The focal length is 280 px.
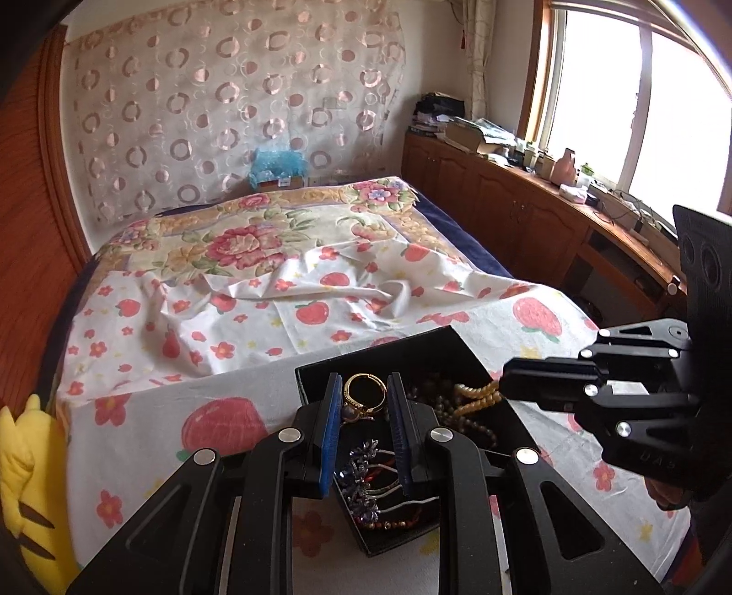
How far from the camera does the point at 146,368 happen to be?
468mm

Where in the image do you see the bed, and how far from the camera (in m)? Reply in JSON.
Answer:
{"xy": [256, 283], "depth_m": 0.725}

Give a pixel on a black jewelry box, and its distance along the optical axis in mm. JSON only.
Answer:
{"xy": [387, 350], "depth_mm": 201}

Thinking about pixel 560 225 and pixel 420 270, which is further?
pixel 560 225

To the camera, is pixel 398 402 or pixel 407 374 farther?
pixel 407 374

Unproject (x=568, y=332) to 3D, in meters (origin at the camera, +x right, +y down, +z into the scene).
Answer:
(0.276, 0.029, 0.310)

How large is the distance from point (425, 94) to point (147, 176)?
2.038m

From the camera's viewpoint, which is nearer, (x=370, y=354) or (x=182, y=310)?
(x=370, y=354)

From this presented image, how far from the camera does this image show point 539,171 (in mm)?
1311

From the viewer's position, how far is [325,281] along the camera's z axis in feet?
2.480

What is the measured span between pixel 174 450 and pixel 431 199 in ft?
6.655

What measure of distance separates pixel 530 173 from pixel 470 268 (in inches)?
46.41

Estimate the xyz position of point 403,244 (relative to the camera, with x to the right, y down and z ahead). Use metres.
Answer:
(0.111, -0.197, 0.805)

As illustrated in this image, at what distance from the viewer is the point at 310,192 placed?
1172 millimetres

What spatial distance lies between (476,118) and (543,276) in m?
1.237

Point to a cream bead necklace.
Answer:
[474, 396]

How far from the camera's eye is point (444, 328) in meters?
0.218

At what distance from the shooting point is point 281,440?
3.00 inches

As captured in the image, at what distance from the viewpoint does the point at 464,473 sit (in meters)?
0.062

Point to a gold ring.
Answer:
(365, 389)

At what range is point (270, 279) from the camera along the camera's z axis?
0.738 metres

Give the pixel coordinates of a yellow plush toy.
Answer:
(28,485)
